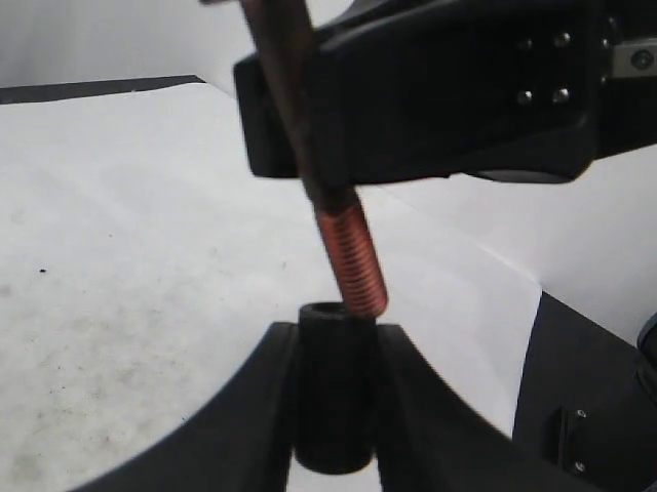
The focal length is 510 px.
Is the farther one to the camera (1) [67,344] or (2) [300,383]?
(1) [67,344]

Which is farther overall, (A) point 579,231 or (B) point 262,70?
(A) point 579,231

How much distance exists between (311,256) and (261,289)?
3.49 inches

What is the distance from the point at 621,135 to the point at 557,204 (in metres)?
0.569

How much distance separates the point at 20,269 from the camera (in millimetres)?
369

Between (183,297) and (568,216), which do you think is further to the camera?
(568,216)

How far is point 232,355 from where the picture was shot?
14.94 inches

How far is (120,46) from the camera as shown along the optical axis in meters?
0.882

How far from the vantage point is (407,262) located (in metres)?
0.595

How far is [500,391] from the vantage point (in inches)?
18.35

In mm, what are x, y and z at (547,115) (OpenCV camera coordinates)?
(45, -22, 105)

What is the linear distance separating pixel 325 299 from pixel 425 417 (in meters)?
0.401

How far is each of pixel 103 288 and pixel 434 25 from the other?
364mm

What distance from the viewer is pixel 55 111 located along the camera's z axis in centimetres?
57.1

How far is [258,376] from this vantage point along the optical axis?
8.9 centimetres

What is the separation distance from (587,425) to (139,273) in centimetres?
39.8

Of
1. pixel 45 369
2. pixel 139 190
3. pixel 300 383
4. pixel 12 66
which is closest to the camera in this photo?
pixel 300 383

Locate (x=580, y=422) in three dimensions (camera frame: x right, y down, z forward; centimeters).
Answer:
(22.4, 17.7, 45.6)

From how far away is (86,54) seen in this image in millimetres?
923

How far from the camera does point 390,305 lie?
0.510m

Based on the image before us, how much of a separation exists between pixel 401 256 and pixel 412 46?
20.91 inches

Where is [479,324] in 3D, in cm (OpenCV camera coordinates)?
(16.1, 10.8, 54.5)

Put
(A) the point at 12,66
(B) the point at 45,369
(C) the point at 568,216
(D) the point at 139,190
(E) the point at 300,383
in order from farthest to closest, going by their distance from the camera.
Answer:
(A) the point at 12,66, (C) the point at 568,216, (D) the point at 139,190, (B) the point at 45,369, (E) the point at 300,383
